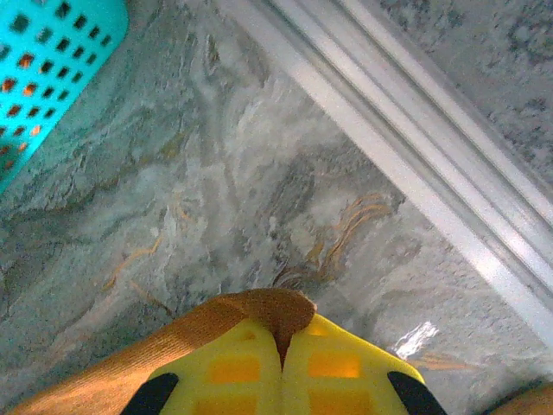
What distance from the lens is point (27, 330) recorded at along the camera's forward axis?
0.186 meters

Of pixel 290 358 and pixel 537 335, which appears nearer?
pixel 290 358

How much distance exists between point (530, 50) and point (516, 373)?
0.165m

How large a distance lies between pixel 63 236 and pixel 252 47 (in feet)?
0.464

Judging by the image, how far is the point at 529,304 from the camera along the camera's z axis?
0.590 ft

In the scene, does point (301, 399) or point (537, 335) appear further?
point (537, 335)

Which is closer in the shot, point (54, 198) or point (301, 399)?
point (301, 399)

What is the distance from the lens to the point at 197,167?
17.6 centimetres

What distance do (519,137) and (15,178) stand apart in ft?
0.898

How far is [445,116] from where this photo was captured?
0.176 metres

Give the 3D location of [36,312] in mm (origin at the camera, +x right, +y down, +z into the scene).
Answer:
(-133, 58, 185)

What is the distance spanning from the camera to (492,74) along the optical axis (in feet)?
0.568

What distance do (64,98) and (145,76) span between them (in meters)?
0.039

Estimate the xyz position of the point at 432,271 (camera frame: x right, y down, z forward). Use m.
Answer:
(0.082, 0.034, 0.178)

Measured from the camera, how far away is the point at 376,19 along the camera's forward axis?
17.5 cm

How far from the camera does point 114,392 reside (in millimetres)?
171

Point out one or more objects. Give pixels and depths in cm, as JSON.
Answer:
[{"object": "teal basket", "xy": [52, 78], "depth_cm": 13.5}, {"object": "metal frame rail", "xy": [415, 147], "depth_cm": 17.4}]

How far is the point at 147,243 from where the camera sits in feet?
0.590
